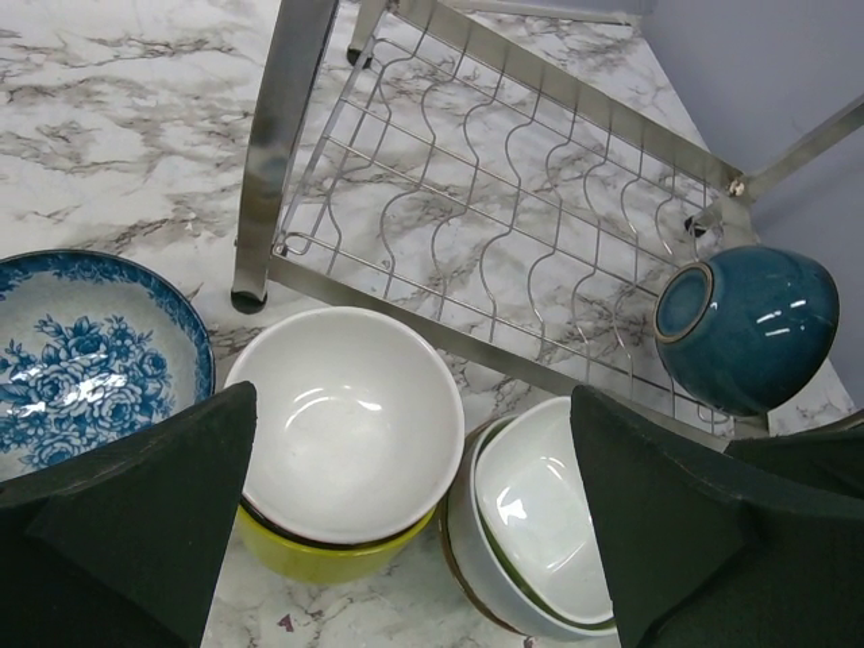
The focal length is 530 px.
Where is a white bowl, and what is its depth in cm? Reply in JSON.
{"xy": [361, 432], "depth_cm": 29.7}
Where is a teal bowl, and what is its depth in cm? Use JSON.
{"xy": [745, 320], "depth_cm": 33.0}
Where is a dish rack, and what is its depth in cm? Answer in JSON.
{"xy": [483, 201], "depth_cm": 46.7}
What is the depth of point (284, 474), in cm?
26.9
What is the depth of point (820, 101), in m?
0.56
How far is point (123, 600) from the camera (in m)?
0.09
